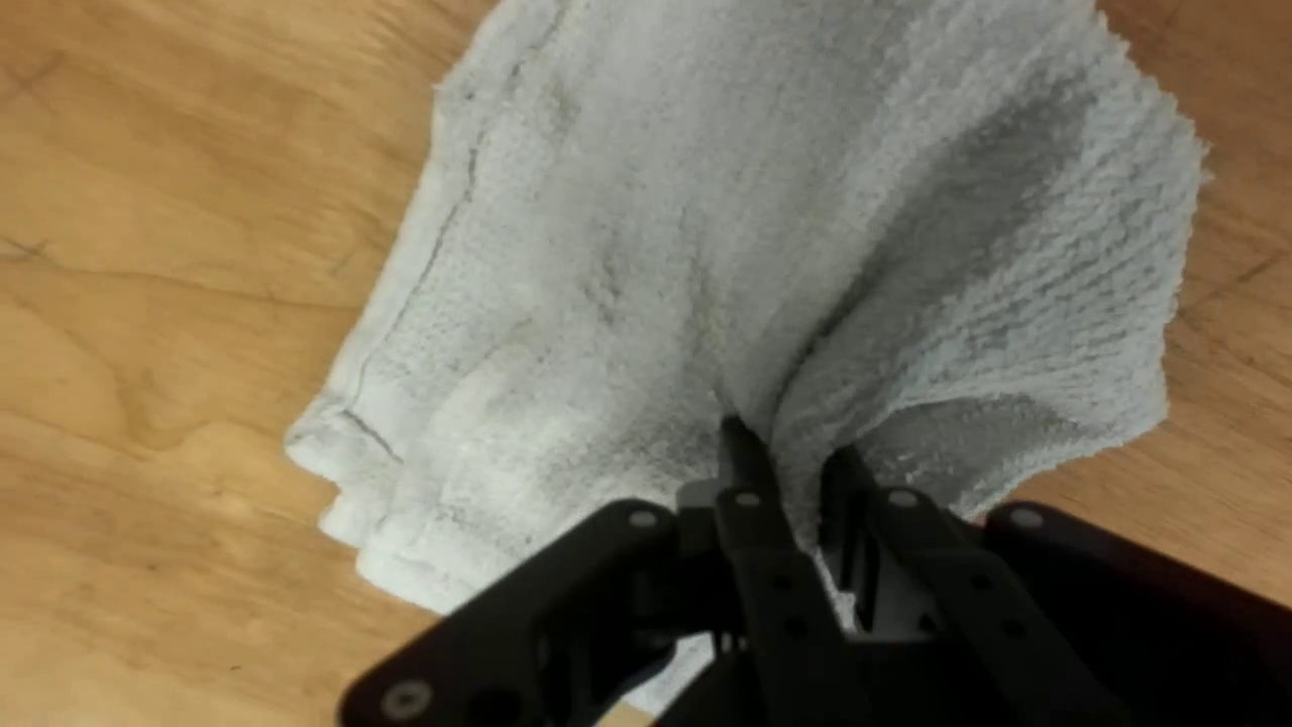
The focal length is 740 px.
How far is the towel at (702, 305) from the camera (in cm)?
15.8
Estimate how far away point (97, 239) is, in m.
0.18
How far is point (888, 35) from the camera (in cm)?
13.6
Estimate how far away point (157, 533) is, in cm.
21.3
